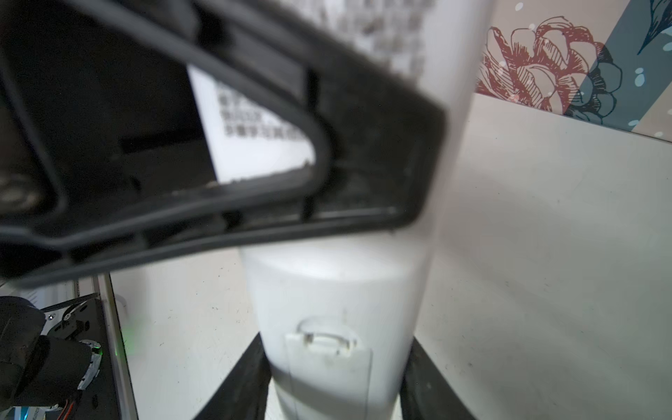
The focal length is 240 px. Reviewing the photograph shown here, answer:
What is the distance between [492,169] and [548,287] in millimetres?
172

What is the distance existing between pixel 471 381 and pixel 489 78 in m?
0.505

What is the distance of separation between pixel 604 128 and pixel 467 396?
0.427m

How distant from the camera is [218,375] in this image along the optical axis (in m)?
0.275

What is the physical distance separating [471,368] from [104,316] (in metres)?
0.494

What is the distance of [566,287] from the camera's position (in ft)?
0.835

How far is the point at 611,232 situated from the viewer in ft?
0.907

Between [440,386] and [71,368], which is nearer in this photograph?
[440,386]

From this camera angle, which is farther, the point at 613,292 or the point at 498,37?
the point at 498,37

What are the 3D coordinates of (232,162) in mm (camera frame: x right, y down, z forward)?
(-19, -8, 45)

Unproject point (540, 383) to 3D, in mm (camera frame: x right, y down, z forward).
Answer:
(189, 152, 216)

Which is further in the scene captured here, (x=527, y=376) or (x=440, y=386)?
(x=527, y=376)

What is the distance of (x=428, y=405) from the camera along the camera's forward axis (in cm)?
6.3

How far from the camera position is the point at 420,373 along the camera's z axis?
7.0 cm

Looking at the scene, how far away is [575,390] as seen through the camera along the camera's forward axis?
0.209 metres

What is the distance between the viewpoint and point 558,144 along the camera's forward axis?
362mm

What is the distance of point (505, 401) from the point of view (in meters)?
0.214

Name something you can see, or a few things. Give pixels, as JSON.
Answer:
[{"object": "battery cover", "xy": [329, 359]}]
